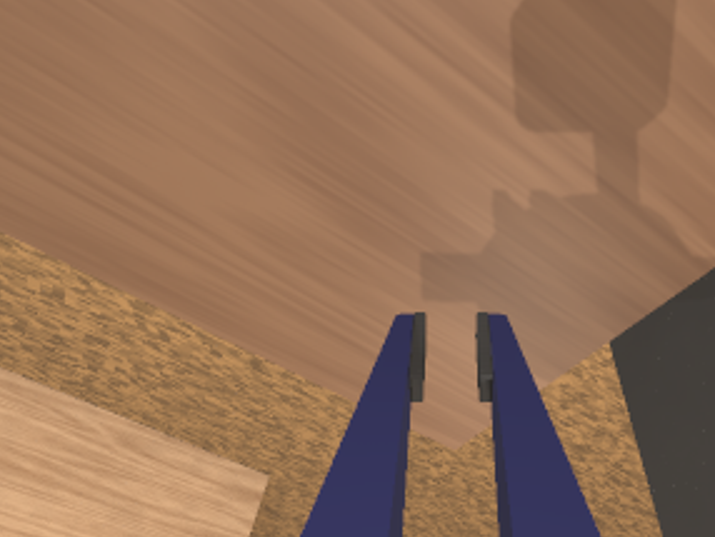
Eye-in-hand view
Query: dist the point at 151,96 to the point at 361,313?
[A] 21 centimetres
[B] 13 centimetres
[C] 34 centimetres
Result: [B] 13 centimetres
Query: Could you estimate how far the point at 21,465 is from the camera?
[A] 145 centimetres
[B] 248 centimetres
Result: [A] 145 centimetres
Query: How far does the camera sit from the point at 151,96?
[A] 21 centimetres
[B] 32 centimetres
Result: [A] 21 centimetres
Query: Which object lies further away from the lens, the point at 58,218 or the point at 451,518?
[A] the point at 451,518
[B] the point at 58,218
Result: [A] the point at 451,518
